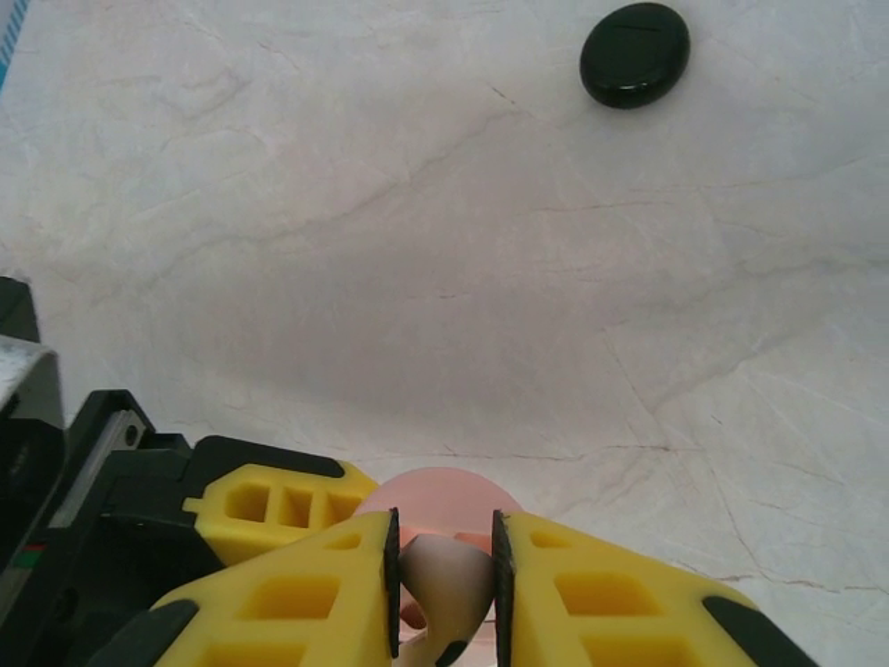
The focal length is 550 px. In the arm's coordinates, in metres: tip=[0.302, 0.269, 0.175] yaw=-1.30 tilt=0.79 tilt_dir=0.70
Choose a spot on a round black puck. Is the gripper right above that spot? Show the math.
Round black puck: pixel (635, 53)
Going straight down, the gripper lands at: (446, 541)
Error right in the picture ≈ 0.039 m
Error up in the picture ≈ 0.198 m
Picture right, in the arm's axes = (cos(yaw), sin(yaw)) = (cos(-1.30), sin(-1.30)) = (0.267, -0.964)
Picture up, in the arm's axes = (-sin(yaw), cos(yaw)) = (0.964, 0.267)
Move = error right × picture right + error up × picture up = 0.039 × (0.267, -0.964) + 0.198 × (0.964, 0.267) = (0.201, 0.015) m
Goal = tip + move = (0.302, 0.269) + (0.201, 0.015) = (0.503, 0.284) m
Length of the move = √(0.201² + 0.015²) = 0.202 m
Lined up (within 0.02 m)? 0.202 ≥ 0.02, so no
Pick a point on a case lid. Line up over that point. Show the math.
Case lid: pixel (442, 498)
Going straight down, the gripper lands at: (446, 541)
Error right in the picture ≈ -0.014 m
Error up in the picture ≈ 0.006 m
Picture right, in the arm's axes = (cos(yaw), sin(yaw)) = (cos(-1.30), sin(-1.30)) = (0.267, -0.964)
Picture up, in the arm's axes = (-sin(yaw), cos(yaw)) = (0.964, 0.267)
Move = error right × picture right + error up × picture up = -0.014 × (0.267, -0.964) + 0.006 × (0.964, 0.267) = (0.002, 0.015) m
Goal = tip + move = (0.302, 0.269) + (0.002, 0.015) = (0.304, 0.284) m
Length of the move = √(0.002² + 0.015²) = 0.015 m
Lined up before the move (within 0.02 m)? 0.015 < 0.02, so yes
